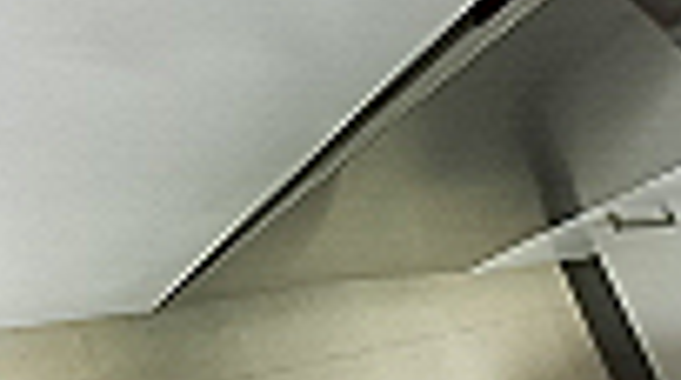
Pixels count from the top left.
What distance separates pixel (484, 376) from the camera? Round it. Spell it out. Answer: Four feet
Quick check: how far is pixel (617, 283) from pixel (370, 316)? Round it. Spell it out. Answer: Two feet
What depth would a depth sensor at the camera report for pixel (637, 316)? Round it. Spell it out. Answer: Five feet
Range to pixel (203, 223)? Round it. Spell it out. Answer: Two feet
